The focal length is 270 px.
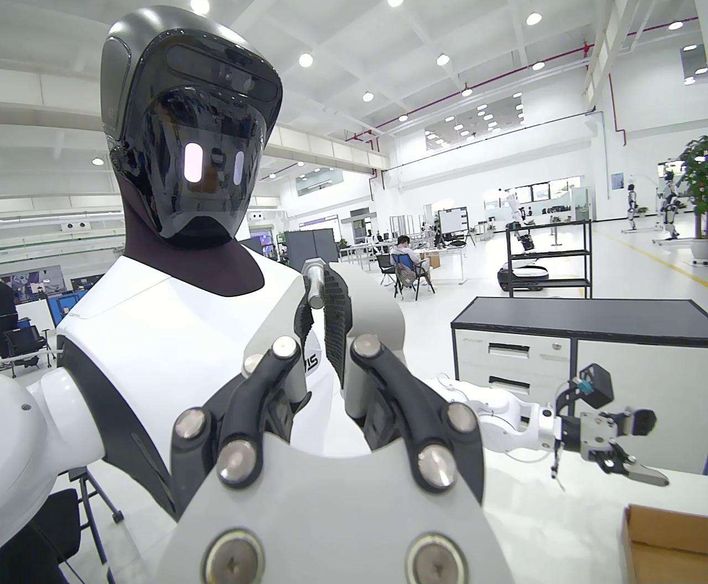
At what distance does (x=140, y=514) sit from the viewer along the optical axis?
51.06 inches

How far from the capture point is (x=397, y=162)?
6.823m

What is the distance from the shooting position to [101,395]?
0.217 m

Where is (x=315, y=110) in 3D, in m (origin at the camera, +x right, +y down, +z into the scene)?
(-0.487, -3.453, 5.173)

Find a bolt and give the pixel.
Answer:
(314,283)

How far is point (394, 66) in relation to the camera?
14.118 feet

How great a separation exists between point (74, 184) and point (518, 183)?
876.2cm

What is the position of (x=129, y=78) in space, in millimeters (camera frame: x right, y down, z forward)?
(-166, -164, 198)

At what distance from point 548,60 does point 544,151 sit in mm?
1590

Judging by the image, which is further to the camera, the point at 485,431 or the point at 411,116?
the point at 411,116

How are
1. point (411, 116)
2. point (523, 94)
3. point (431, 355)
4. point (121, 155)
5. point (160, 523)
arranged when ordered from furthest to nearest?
point (411, 116), point (523, 94), point (431, 355), point (160, 523), point (121, 155)

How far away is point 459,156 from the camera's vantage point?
237.08 inches

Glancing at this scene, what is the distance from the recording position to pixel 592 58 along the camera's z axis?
148.26 inches

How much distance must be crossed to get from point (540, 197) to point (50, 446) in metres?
7.002

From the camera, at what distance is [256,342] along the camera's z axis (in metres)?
0.093

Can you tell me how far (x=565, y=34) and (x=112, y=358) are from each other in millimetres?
6550

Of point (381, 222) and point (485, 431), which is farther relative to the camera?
point (381, 222)

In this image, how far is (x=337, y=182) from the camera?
6.445 meters
